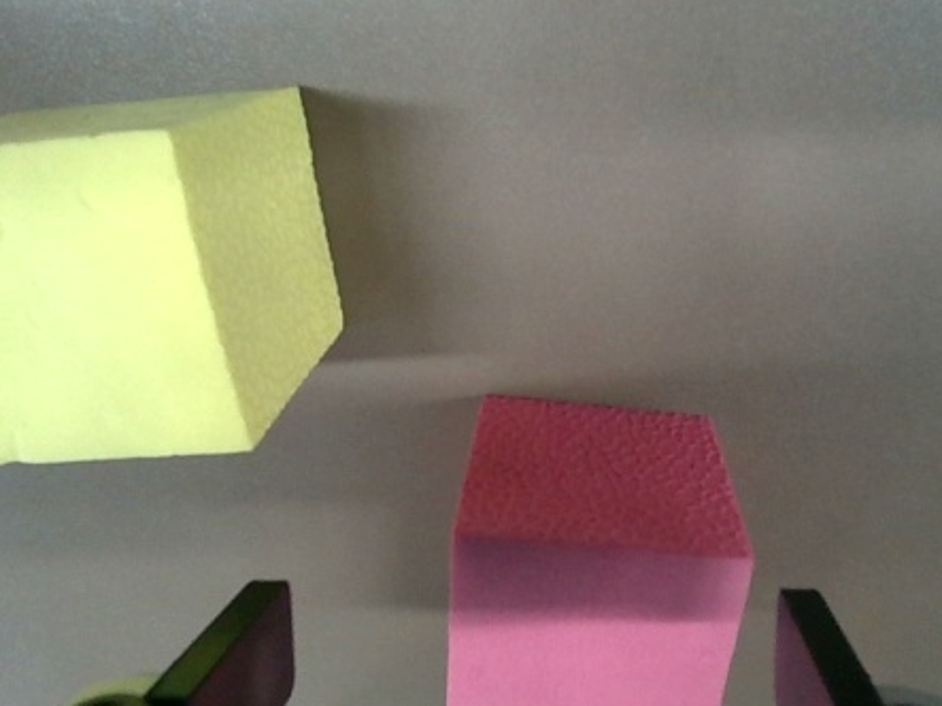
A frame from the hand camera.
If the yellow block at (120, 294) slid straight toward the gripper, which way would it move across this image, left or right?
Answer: Right.
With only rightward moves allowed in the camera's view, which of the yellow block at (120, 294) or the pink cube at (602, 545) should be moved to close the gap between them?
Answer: The yellow block.
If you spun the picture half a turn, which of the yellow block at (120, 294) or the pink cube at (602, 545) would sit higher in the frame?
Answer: The pink cube.
